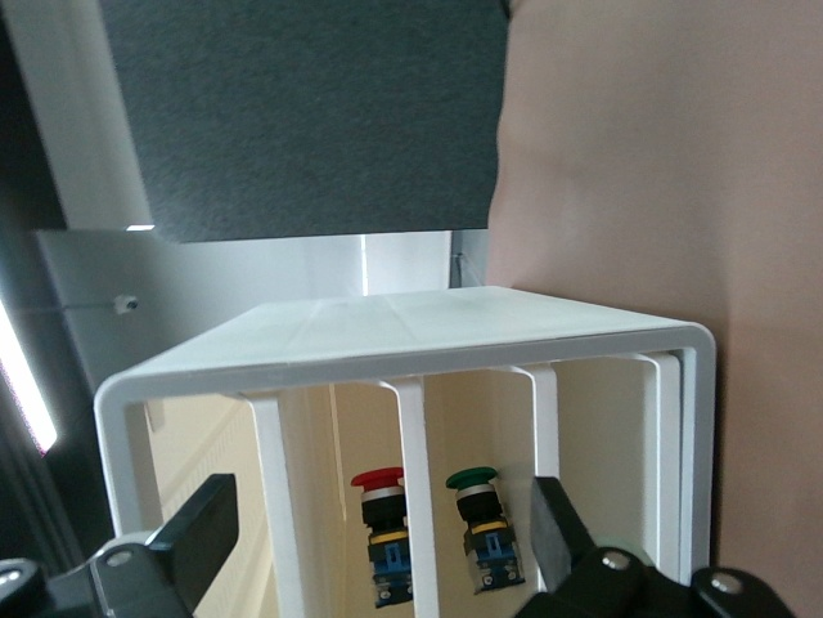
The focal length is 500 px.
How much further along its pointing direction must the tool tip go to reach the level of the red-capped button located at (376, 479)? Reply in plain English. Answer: The along-axis distance from the fingertips to the red-capped button located at (376, 479) works out to 15.1 centimeters.
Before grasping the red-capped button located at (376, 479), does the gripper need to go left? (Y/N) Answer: Y
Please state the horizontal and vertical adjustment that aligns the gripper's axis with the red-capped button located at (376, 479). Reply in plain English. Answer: In the tool frame, pointing the fingers straight at the red-capped button located at (376, 479) calls for a shift of 1.5 centimeters left and 5.7 centimeters down.
